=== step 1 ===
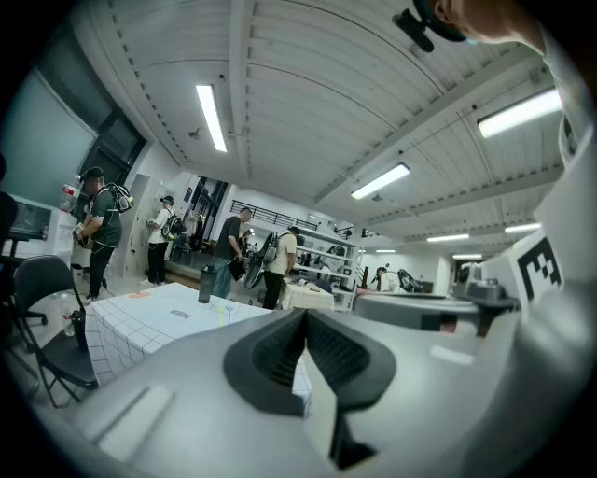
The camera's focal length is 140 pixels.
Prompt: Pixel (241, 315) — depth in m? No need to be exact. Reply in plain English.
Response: Pixel (241, 315) sits about 0.7 m away.

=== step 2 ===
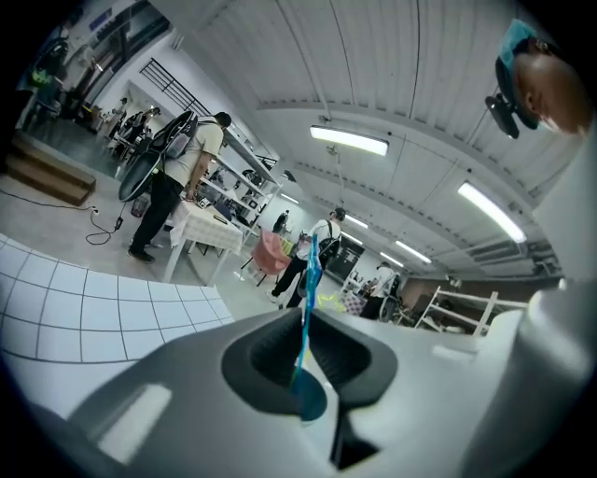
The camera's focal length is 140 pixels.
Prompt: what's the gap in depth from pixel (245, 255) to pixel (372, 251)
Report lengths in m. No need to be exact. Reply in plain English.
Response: 1.4 m, approximately.

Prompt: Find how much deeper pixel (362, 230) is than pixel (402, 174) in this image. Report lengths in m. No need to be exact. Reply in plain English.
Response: 2.6 m, approximately.

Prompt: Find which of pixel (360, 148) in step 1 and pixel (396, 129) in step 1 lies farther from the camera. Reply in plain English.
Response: Pixel (360, 148) in step 1.

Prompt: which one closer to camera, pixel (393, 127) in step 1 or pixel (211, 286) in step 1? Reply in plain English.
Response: Pixel (211, 286) in step 1, by the look of it.

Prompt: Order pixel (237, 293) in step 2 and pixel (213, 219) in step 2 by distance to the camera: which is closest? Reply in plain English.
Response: Going with pixel (213, 219) in step 2.

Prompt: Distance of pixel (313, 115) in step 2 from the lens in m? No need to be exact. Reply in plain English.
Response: 1.9 m or so.

